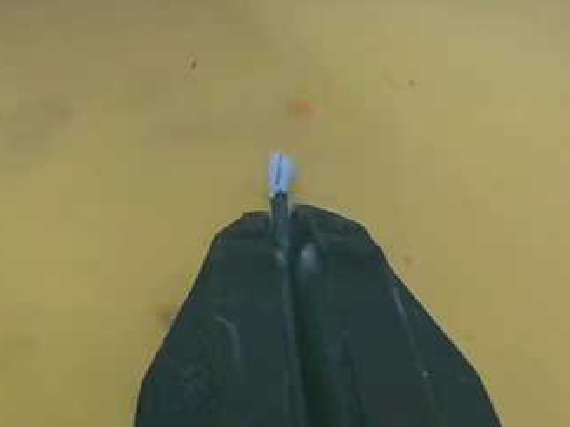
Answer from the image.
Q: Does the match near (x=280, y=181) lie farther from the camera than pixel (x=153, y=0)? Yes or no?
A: no
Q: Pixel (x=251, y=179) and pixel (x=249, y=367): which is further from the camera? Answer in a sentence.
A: Measured from the camera, the farther of pixel (x=251, y=179) and pixel (x=249, y=367) is pixel (x=251, y=179).
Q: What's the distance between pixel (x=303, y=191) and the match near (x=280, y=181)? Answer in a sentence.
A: The 3D distance between pixel (x=303, y=191) and the match near (x=280, y=181) comes to 0.4 centimeters.
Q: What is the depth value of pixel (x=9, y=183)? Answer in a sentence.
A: Along the camera's viewing axis, pixel (x=9, y=183) is 11.0 centimeters out.
